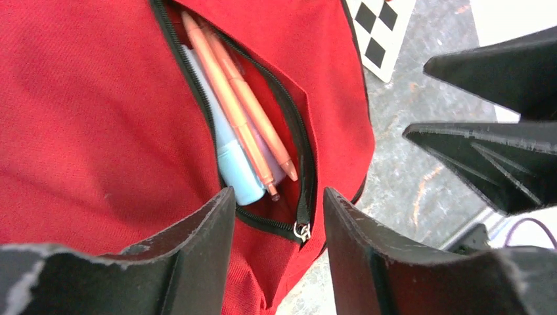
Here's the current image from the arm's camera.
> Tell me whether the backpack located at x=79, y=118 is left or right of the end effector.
Left
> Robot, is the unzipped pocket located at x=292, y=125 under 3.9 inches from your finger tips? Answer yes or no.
Yes
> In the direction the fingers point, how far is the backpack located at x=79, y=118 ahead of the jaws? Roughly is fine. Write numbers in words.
One inch
